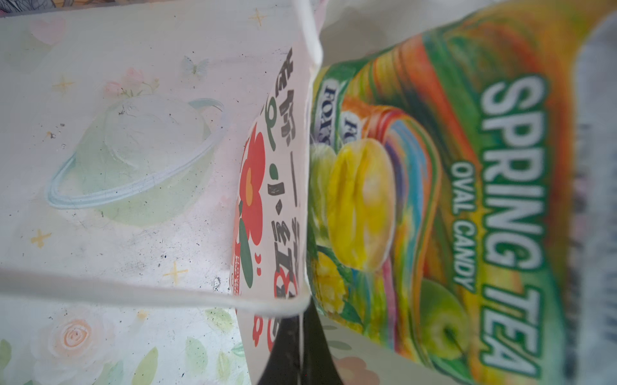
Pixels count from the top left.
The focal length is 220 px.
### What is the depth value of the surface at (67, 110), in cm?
33.2

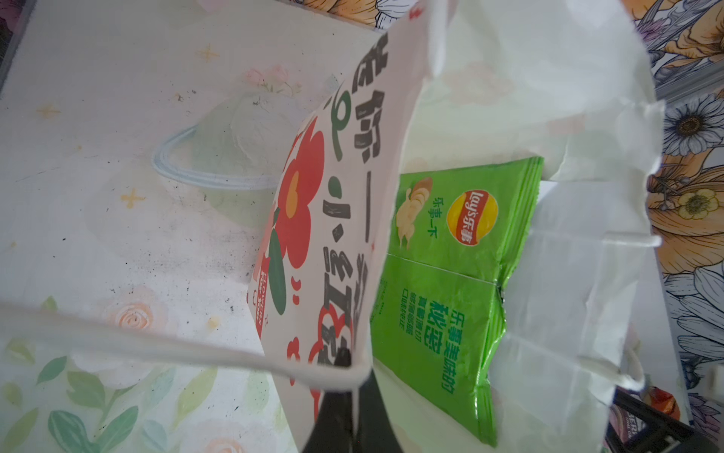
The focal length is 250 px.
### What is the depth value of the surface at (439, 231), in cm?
20.8

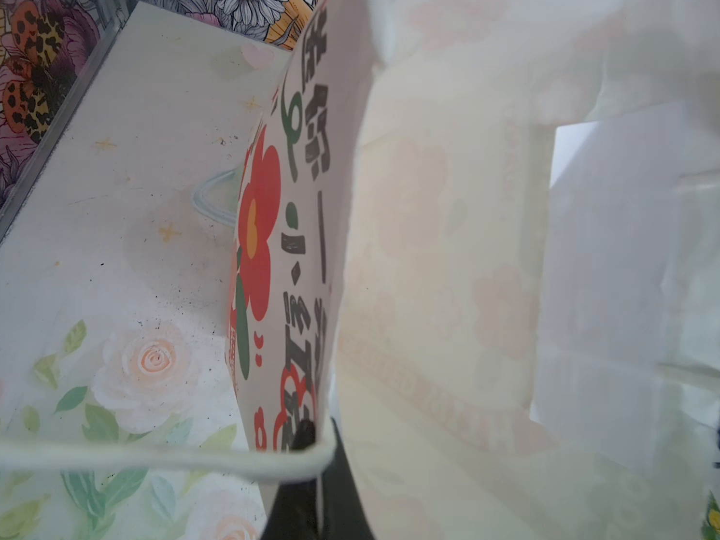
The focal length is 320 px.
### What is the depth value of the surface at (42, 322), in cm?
28.8

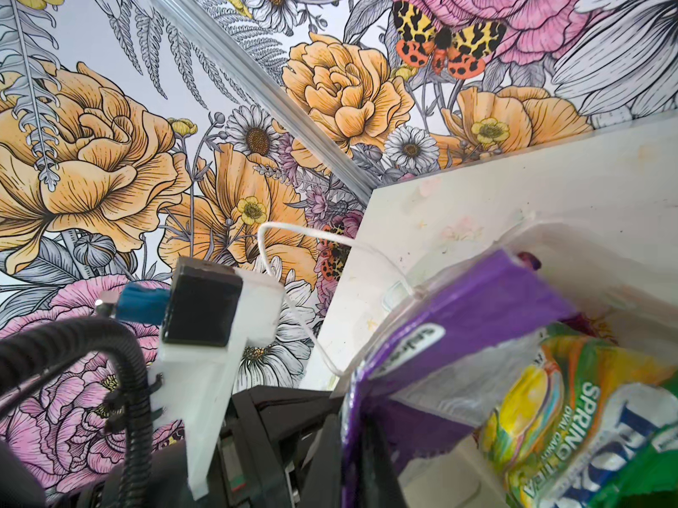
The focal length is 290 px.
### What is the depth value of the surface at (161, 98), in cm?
53.8

